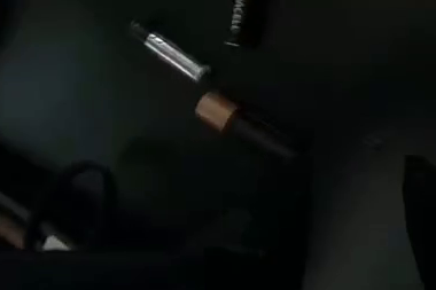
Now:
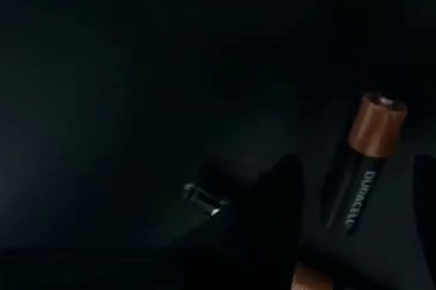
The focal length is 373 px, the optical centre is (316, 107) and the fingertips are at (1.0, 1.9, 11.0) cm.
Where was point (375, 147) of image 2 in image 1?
out of view
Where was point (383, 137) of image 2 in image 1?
out of view
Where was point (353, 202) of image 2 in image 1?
[234, 8]
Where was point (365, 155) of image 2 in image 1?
out of view
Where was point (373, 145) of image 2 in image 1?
out of view
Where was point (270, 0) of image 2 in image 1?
out of view
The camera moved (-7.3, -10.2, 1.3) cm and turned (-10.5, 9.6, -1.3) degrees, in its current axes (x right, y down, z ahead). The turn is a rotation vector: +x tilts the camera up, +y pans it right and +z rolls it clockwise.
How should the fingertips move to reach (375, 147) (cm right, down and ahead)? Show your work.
Match in image 1: out of view, so can't triangulate
Depth ≈ 10.6 cm
Right of the camera = (x - centre x) · depth / focal length = (375 - 316) · 10.6 / 373 = 1.7 cm
Down from the camera = (y - centre y) · depth / focal length = (147 - 107) · 10.6 / 373 = 1.1 cm
From the fingertips = (right, down, depth) - fingertips = (1.7, 1.1, 10.6) - (1.0, 1.9, 11.0) = (0.7, -0.8, -0.4) cm
Between the fingers? yes
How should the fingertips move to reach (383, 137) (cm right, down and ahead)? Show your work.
Match in image 1: out of view, so can't triangulate
Depth ≈ 10.6 cm
Right of the camera = (x - centre x) · depth / focal length = (383 - 316) · 10.6 / 373 = 1.9 cm
Down from the camera = (y - centre y) · depth / focal length = (137 - 107) · 10.6 / 373 = 0.9 cm
From the fingertips = (right, down, depth) - fingertips = (1.9, 0.9, 10.6) - (1.0, 1.9, 11.0) = (0.9, -1.0, -0.4) cm
Between the fingers? maybe
